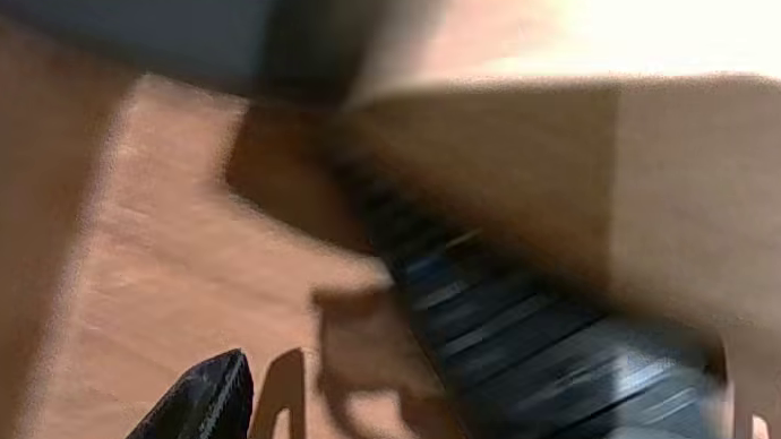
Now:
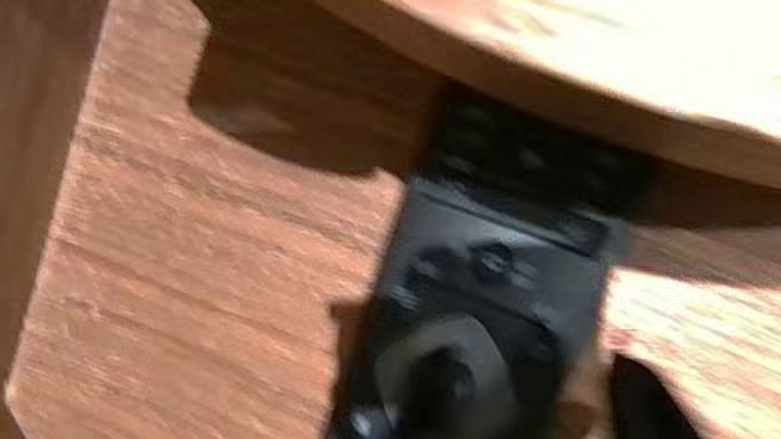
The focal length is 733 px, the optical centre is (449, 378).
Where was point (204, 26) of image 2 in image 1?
[232, 122]
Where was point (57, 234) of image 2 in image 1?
[68, 327]
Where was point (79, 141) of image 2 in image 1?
[95, 233]
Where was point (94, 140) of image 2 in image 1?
[111, 233]
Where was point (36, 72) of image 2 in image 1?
[54, 170]
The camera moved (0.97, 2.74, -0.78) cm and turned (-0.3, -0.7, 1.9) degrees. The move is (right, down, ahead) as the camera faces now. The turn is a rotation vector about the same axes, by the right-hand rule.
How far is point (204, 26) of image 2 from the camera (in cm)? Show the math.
Same point in image 1: (232, 122)
Lens distortion: small
With the camera's turn undone = (232, 122) rotated by (0.3, 0.7, -1.9) degrees = (233, 126)
Disparity in y = 126 - 26 = 100 px
Pixels from centre = 126 - 378 = -252 px
Depth = (focal length · move down - pixels from centre · move ahead) / disparity = (733 · 2.74 - (-252) · (-0.78)) / 100 = (2008.42 - 196.56) / 100 = 1811.86 / 100 = 18.1 cm
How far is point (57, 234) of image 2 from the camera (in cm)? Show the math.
Same point in image 1: (68, 327)
Lens distortion: small
With the camera's turn undone = (68, 327) rotated by (0.3, 0.7, -1.9) degrees = (78, 336)
Disparity in y = 336 - 234 = 102 px
Pixels from centre = 336 - 378 = -42 px
Depth = (focal length · move down - pixels from centre · move ahead) / disparity = (733 · 2.74 - (-42) · (-0.78)) / 102 = (2008.42 - 32.76) / 102 = 1975.66 / 102 = 19.4 cm
